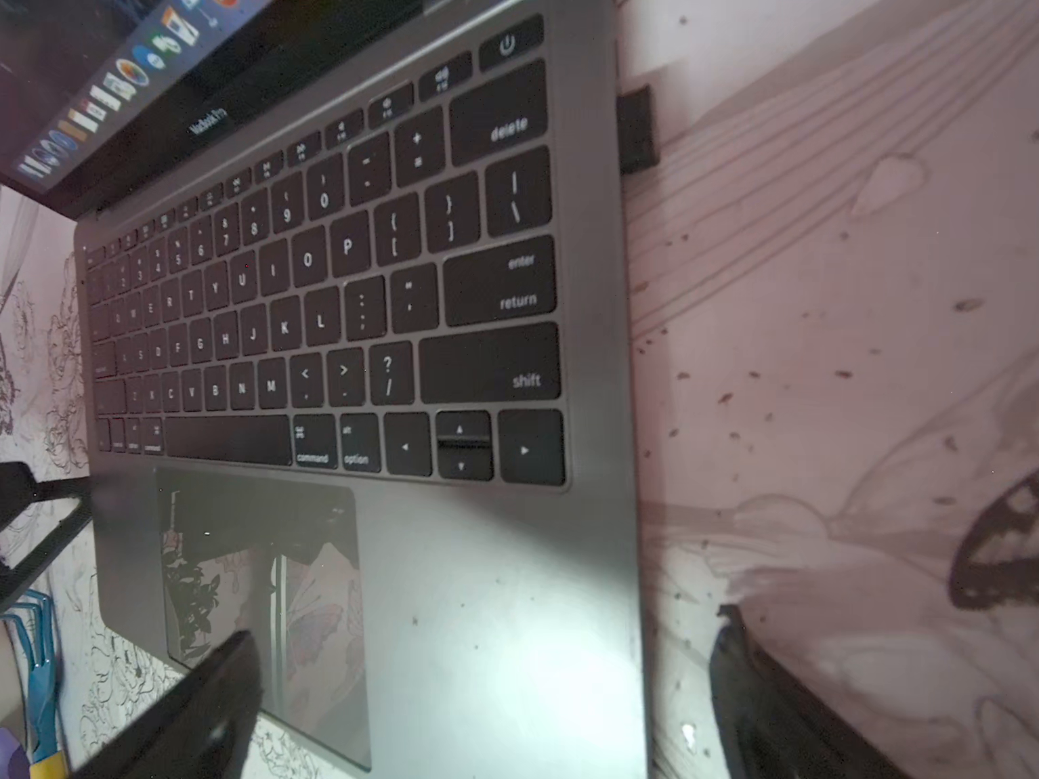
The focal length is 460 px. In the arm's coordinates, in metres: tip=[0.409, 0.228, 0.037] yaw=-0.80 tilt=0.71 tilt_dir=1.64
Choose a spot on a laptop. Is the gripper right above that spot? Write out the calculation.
Laptop: at (478, 598)
Where the gripper would land: (533, 615)
Error right in the picture: about -0.016 m
Error up in the picture: about 0.000 m
Picture right, in the arm's axes = (cos(yaw), sin(yaw)) = (cos(-0.80), sin(-0.80)) = (0.697, -0.717)
Picture up, in the arm's axes = (-sin(yaw), cos(yaw)) = (0.717, 0.697)
Move = error right * picture right + error up * picture up = -0.016 * (0.697, -0.717) + 0.000 * (0.717, 0.697) = (-0.011, 0.011) m
New position = tip + move = (0.409, 0.228) + (-0.011, 0.011) = (0.398, 0.239) m
Length of the move = sqrt((-0.011)^2 + 0.011^2) = 0.016 m
Lined up (within 0.02 m)? 0.016 < 0.02, so yes
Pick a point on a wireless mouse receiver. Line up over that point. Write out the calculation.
Wireless mouse receiver: at (635, 130)
Where the gripper would land: (533, 615)
Error right in the picture: about 0.023 m
Error up in the picture: about 0.105 m
Picture right, in the arm's axes = (cos(yaw), sin(yaw)) = (cos(-0.80), sin(-0.80)) = (0.697, -0.717)
Picture up, in the arm's axes = (-sin(yaw), cos(yaw)) = (0.717, 0.697)
Move = error right * picture right + error up * picture up = 0.023 * (0.697, -0.717) + 0.105 * (0.717, 0.697) = (0.091, 0.057) m
New position = tip + move = (0.409, 0.228) + (0.091, 0.057) = (0.500, 0.285) m
Length of the move = sqrt(0.091^2 + 0.057^2) = 0.107 m
Already lined up (within 0.02 m)? 0.107 >= 0.02, so no
